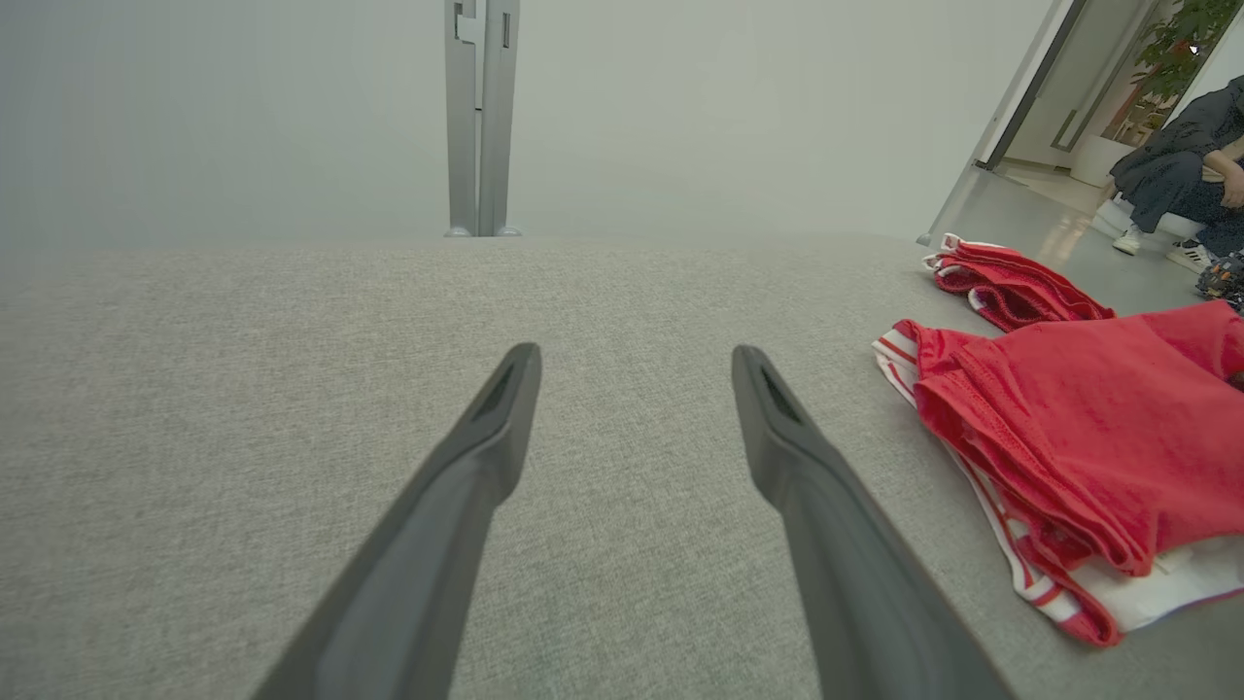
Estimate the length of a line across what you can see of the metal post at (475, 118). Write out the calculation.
Physical size ≈ 7.6 cm
Edges: (447, 118), (511, 118)
Size in pixels = 511 − 447 = 64 px
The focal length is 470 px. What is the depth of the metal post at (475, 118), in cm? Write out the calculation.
Depth = focal length × physical size / size in pixels = 470 × 7.6 / 64 = 55.8 cm
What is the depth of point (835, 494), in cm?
6.9
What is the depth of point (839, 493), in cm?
6.9
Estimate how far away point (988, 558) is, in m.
0.20
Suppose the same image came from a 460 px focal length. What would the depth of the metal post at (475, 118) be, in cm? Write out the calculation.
Depth = focal length × physical size / size in pixels = 460 × 7.6 / 64 = 54.6 cm
